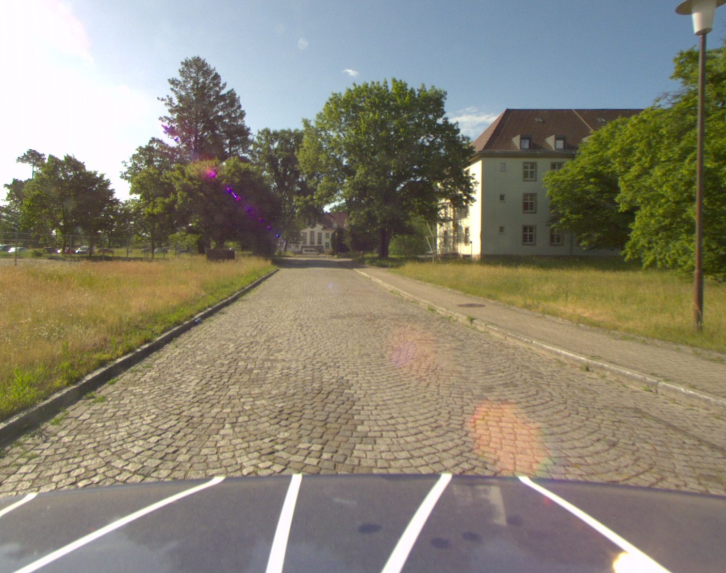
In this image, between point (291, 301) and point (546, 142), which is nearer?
point (291, 301)

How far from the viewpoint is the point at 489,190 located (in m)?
50.1

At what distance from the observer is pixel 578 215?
43562 millimetres

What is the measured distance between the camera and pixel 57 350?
5.42 metres

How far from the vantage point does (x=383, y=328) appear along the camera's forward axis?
9.49 m

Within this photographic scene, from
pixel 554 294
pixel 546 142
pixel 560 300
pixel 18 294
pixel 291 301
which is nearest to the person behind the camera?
pixel 18 294

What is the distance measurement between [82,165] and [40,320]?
47.1m

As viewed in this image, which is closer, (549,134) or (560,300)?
(560,300)

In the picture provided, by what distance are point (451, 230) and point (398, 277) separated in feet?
123

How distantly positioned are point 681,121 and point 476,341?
1491 cm

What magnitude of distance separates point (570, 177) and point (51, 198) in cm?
5086

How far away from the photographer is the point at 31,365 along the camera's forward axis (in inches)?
188

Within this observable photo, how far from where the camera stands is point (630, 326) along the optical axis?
9.17 metres

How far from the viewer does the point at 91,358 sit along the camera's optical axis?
5692 mm

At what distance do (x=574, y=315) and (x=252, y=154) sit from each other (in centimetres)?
6285

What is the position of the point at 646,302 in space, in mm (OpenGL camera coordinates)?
(6979, -335, -12416)

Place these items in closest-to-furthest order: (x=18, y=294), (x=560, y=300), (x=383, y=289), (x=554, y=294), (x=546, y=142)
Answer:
(x=18, y=294)
(x=560, y=300)
(x=554, y=294)
(x=383, y=289)
(x=546, y=142)

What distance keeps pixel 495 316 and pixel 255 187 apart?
37246 millimetres

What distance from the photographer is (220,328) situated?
9.53 m

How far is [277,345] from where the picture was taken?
767 cm

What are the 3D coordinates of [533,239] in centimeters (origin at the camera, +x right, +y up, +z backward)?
(1874, 552, -5349)

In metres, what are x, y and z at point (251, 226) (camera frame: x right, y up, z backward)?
(-11.79, 6.27, -44.15)

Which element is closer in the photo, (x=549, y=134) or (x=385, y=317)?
(x=385, y=317)
